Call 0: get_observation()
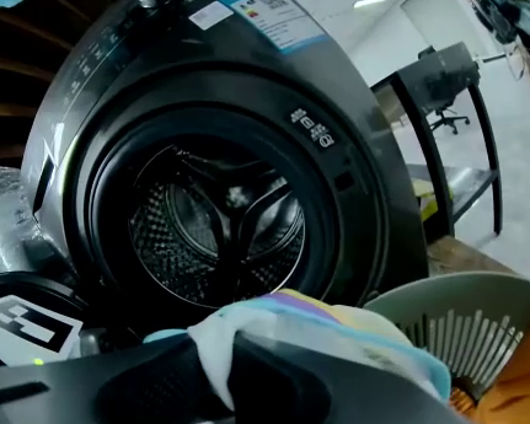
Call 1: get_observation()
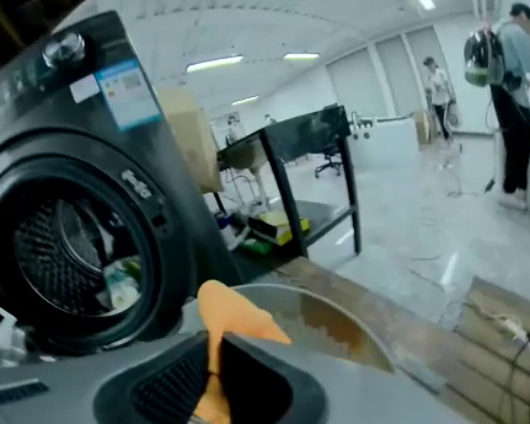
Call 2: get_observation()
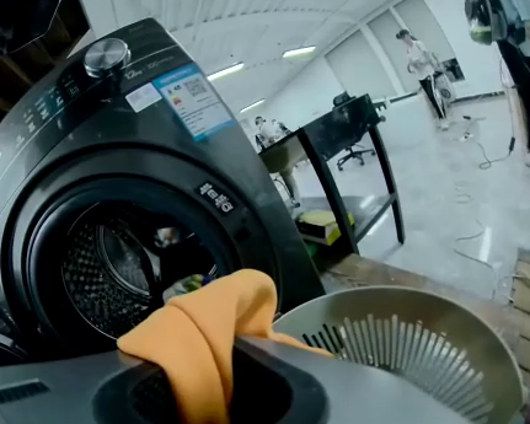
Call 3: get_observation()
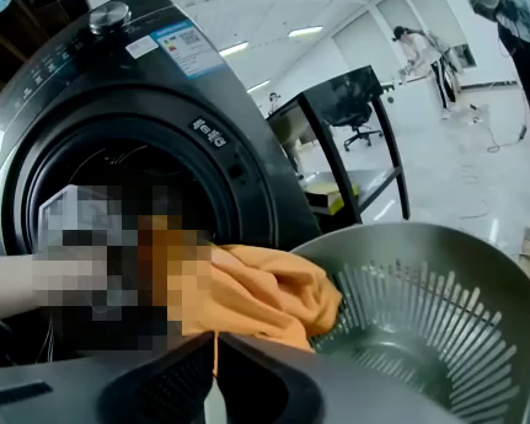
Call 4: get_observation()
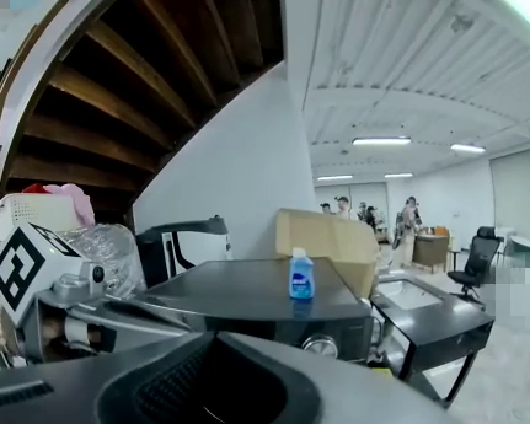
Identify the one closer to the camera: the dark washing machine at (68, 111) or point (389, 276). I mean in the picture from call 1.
the dark washing machine at (68, 111)
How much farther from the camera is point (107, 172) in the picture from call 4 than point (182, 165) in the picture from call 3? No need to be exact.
94 cm
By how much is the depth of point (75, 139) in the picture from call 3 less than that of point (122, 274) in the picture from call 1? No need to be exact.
18 cm
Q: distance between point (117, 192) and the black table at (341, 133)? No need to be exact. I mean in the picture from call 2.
approx. 75 cm
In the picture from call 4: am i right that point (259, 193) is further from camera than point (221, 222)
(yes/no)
yes
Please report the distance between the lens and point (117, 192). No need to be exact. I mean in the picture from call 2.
approx. 19 cm
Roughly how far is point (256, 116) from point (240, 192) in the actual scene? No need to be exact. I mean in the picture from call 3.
approx. 12 cm
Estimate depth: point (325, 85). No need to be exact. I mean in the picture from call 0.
approx. 18 cm
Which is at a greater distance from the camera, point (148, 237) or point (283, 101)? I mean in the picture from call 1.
point (283, 101)
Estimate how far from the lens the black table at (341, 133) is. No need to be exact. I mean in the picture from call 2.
approx. 70 cm
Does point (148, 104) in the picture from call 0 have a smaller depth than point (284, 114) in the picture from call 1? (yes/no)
yes
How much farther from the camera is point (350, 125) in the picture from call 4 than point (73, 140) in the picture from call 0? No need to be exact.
278 cm
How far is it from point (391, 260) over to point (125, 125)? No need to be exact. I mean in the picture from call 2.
approx. 126 cm
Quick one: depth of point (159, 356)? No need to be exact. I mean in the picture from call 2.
approx. 6 cm
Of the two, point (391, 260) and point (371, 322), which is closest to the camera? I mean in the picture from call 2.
point (371, 322)
